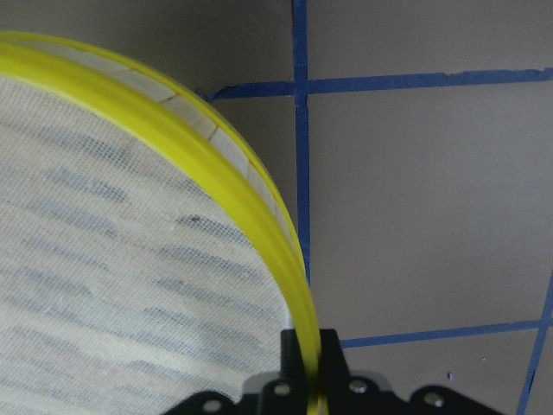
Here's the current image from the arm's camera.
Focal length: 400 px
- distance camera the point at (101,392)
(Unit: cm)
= 17
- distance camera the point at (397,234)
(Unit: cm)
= 34
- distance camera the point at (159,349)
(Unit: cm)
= 17
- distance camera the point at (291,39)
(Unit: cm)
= 28
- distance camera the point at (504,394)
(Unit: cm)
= 43
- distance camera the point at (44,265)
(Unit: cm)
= 15
